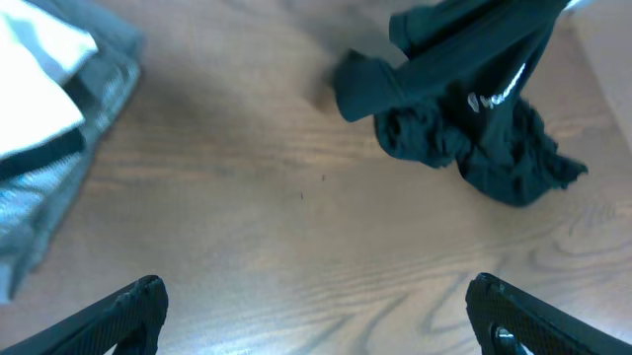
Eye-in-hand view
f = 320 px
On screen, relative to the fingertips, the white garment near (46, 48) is higher.
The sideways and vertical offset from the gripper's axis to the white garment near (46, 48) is 20.3 centimeters left and 5.5 centimeters up.
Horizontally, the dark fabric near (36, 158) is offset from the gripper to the left.
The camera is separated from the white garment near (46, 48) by 23.7 centimeters.
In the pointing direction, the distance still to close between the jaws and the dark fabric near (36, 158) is 13.2 centimeters.
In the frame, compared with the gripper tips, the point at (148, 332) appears lower.
